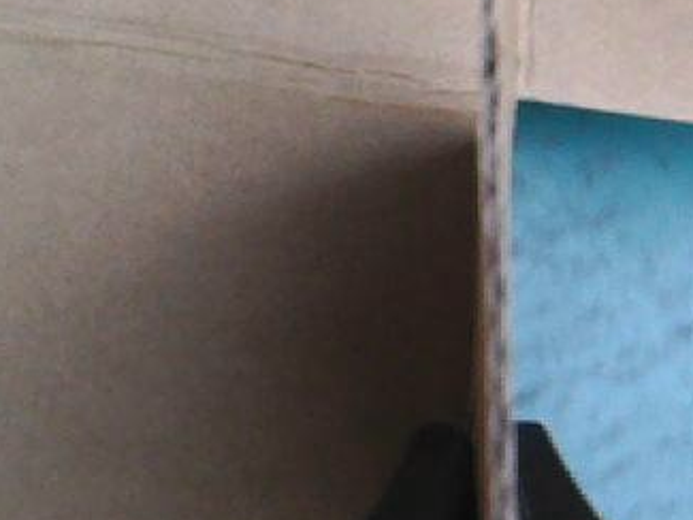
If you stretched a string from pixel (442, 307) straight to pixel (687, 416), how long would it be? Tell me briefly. approx 5.7 cm
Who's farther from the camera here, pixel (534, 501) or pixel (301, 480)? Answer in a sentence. The farther one is pixel (301, 480).
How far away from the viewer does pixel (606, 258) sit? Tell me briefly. Roughly 20.2 cm from the viewpoint.
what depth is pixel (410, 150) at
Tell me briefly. Roughly 18.9 cm from the viewpoint.
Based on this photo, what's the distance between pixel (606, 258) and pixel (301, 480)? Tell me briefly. Somewhere around 7.2 cm.
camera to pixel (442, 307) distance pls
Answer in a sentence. It's 19.0 cm away.
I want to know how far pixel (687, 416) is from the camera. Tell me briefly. Depth: 20.5 cm.
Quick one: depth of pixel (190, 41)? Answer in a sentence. Its depth is about 18.4 cm.
